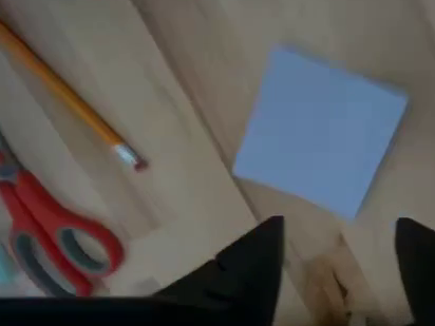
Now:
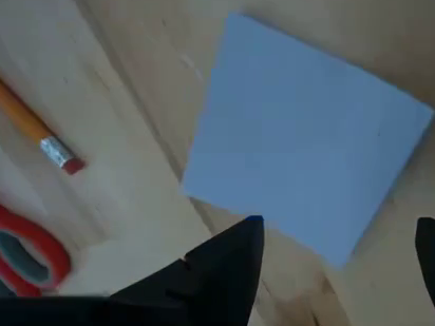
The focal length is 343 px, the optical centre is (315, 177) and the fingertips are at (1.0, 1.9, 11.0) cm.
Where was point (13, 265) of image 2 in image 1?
[71, 258]
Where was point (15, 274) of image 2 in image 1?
[71, 268]
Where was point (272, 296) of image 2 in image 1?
[299, 258]
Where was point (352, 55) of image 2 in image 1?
[354, 69]
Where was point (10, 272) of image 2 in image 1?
[67, 266]
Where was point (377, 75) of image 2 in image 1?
[371, 81]
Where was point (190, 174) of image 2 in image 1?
[238, 162]
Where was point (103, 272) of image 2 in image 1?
[154, 258]
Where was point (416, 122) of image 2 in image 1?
[396, 109]
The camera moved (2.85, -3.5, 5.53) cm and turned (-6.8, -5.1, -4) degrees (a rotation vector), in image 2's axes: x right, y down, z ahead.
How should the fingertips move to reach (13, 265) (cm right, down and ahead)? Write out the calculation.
Same point in image 1: (71, 258)
Lens distortion: small
With the camera's turn undone = (71, 258) rotated by (6.8, 5.1, 4) degrees = (115, 198)
Parallax in x = 115 - 13 = 102 px
Pixels from centre = 115 - 315 = -200 px
Depth = (focal length * move right - pixels from centre * move ahead) / parallax = (343 * 2.85 - (-200) * 5.53) / 102 = (977.55 - (-1106)) / 102 = 2083.55 / 102 = 20.4 cm
Right of the camera: about -18.2 cm
Down from the camera: about 5.3 cm
Offset = (right, down, depth) - fingertips = (-18.2, 5.3, 20.4) - (1.0, 1.9, 11.0) = (-19.2, 3.4, 9.4) cm
Between the fingers? no
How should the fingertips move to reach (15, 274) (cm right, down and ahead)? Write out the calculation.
Same point in image 1: (71, 268)
Lens distortion: small
With the camera's turn undone = (71, 268) rotated by (6.8, 5.1, 4) degrees = (115, 207)
Parallax in x = 115 - 15 = 100 px
Pixels from centre = 115 - 315 = -200 px
Depth = (focal length * move right - pixels from centre * move ahead) / parallax = (343 * 2.85 - (-200) * 5.53) / 100 = (977.55 - (-1106)) / 100 = 2083.55 / 100 = 20.8 cm
Right of the camera: about -18.4 cm
Down from the camera: about 6.0 cm
Offset = (right, down, depth) - fingertips = (-18.4, 6.0, 20.8) - (1.0, 1.9, 11.0) = (-19.4, 4.1, 9.8) cm
Between the fingers? no
